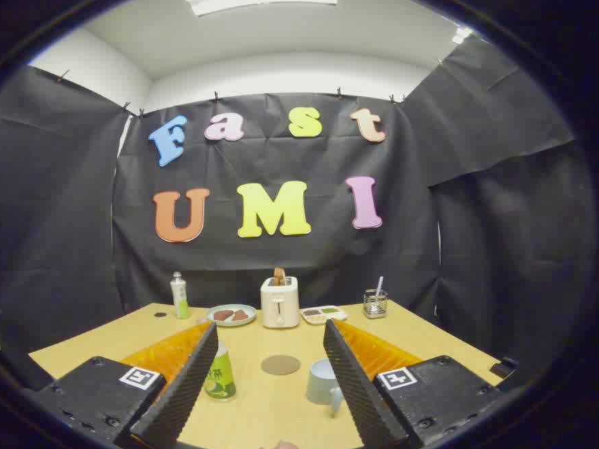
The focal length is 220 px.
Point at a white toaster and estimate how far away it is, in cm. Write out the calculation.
Position in the image: (278, 301)
Endpoints: (261, 303), (298, 301)
Span in pixels = sqrt((298 - 261)**2 + (303 - 301)**2) = 37 px
Real span ~ 12.0 cm
Distance = focal length * real span / span in pixels = 220 * 12.0 / 37 = 71.4 cm
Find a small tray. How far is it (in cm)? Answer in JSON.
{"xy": [323, 314], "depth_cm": 75.4}
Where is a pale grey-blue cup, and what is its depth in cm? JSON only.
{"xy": [322, 381], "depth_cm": 26.5}
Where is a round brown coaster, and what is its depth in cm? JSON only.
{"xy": [280, 364], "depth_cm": 43.2}
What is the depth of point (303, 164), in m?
1.078
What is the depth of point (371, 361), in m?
0.085
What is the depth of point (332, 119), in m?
1.099
